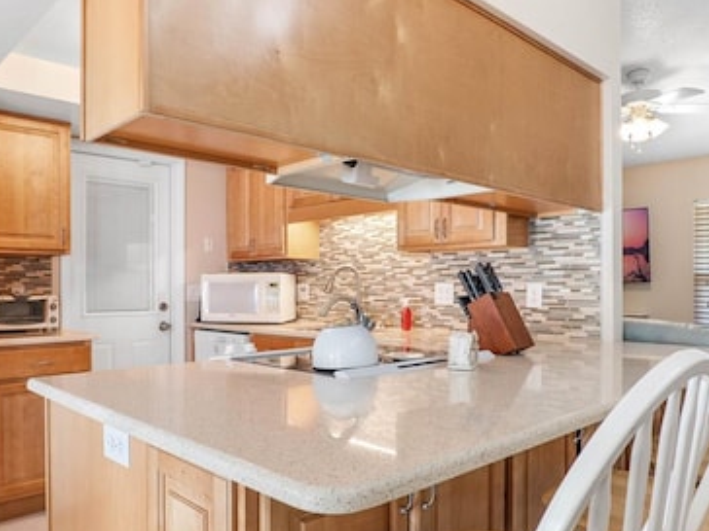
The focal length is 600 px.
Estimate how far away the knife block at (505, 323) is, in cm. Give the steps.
Endpoints: (484, 293), (513, 354)
Physical size ~ 23.5 cm
Size in pixels = sqrt((513 - 484)**2 + (354 - 293)**2) = 68 px
Distance = focal length * physical size / size in pixels = 600 * 23.5 / 68 = 207.4 cm
